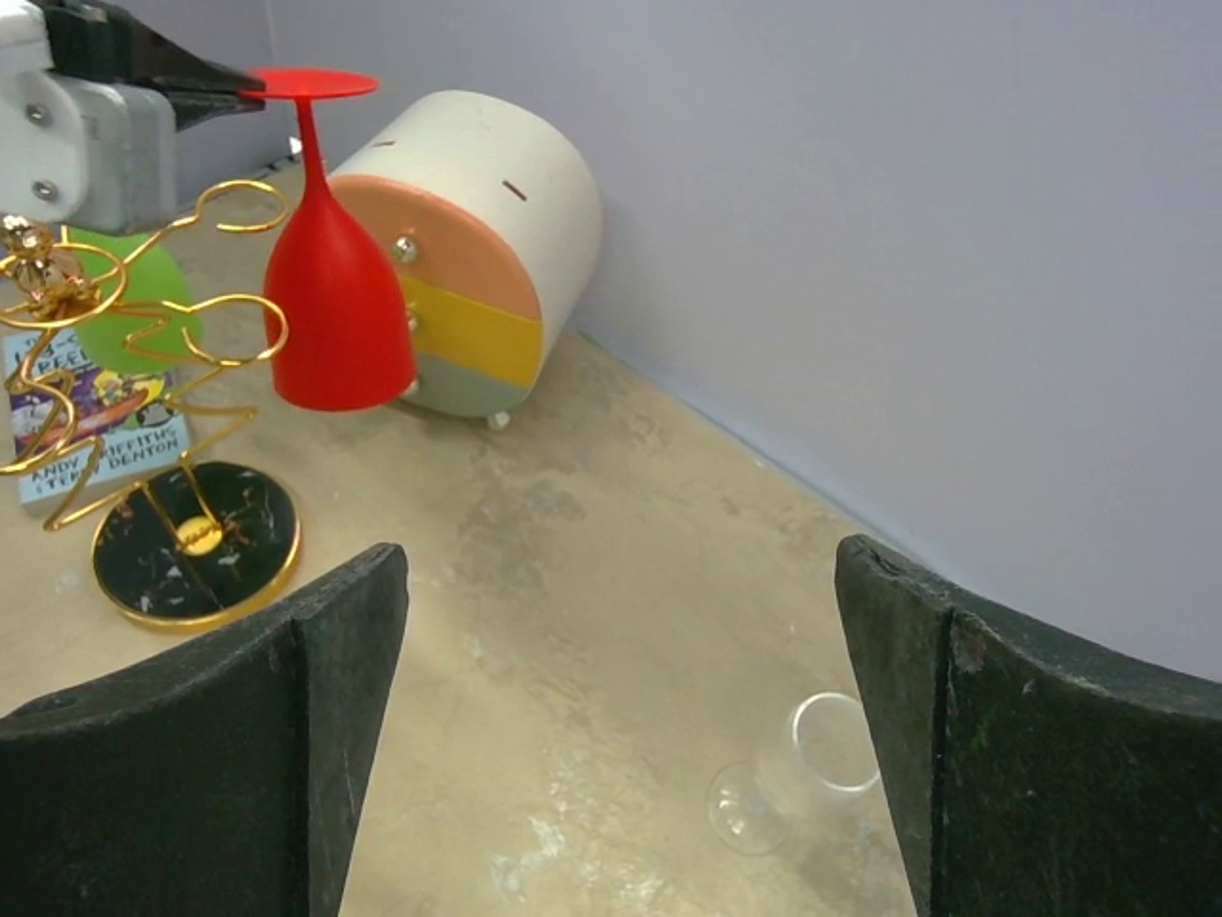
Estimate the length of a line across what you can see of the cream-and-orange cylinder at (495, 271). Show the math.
Physical size ≈ 26.9 cm
Edge pixels: (432, 95), (535, 384)
Apparent size = √((535 − 432)² + (384 − 95)²) = 307 px
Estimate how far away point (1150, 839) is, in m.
0.06
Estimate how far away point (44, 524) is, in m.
0.57
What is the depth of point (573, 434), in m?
0.77
